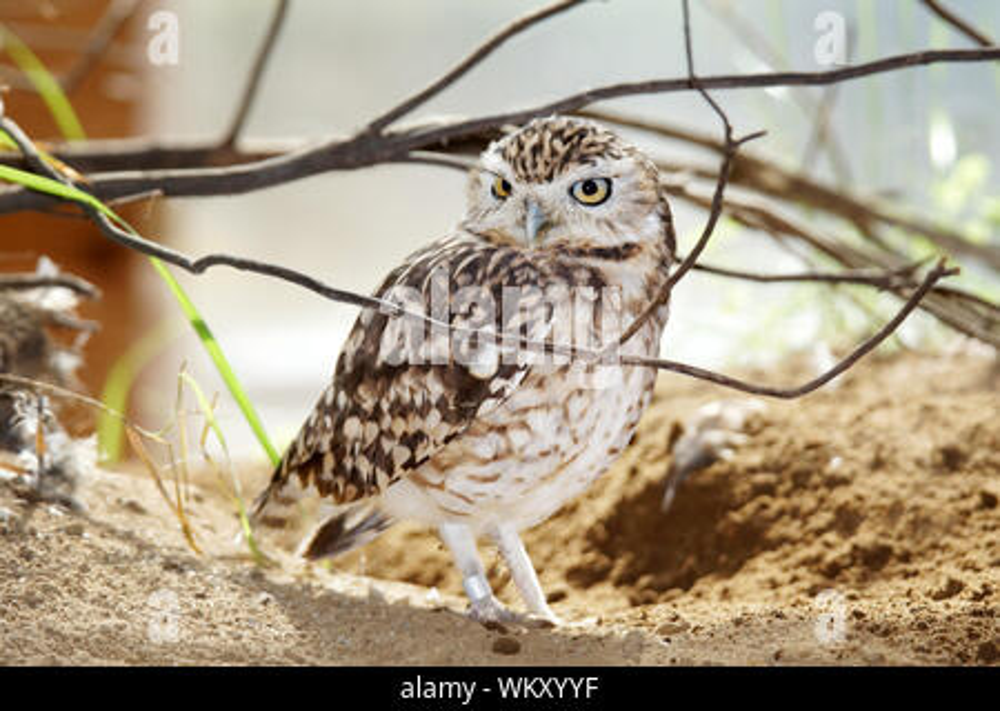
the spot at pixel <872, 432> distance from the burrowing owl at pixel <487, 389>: 31.9 centimeters.
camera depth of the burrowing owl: 75.8 centimeters.
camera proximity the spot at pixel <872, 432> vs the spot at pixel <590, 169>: The spot at pixel <590, 169>.
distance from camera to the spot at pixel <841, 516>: 91.6 centimeters.
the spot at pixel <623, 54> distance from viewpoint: 102.7 centimeters.
